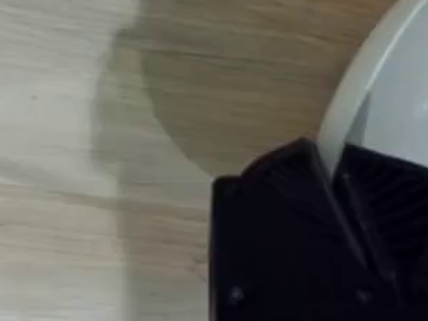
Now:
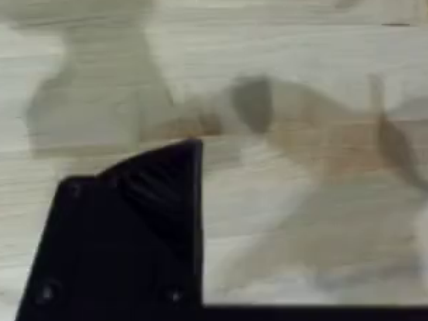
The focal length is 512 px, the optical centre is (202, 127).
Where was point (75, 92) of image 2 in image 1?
[206, 146]
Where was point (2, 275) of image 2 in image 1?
out of view
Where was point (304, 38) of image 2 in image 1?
out of view
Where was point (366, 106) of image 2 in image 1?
out of view
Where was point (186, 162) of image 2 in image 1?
on the gripper
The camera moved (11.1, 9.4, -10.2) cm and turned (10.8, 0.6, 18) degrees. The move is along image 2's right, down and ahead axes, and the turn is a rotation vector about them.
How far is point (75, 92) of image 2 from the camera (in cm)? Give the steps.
In image 1: (206, 146)
Lens distortion: small
Corrected for the turn = (206, 146) rotated by (-10.8, -0.6, -18) degrees = (222, 241)
Parallax in y = 241 - 92 = 149 px
Pixels from centre = 241 - 127 = 114 px
Depth = (focal length × move down - pixels from centre × move ahead) / parallax = (512 × 9.4 - 114 × (-10.2)) / 149 = (4812.8 - (-1162.8)) / 149 = 5975.6 / 149 = 40.1 cm
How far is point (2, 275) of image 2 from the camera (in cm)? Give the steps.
In image 1: out of view, so can't triangulate
Estimated depth ≈ 39.8 cm
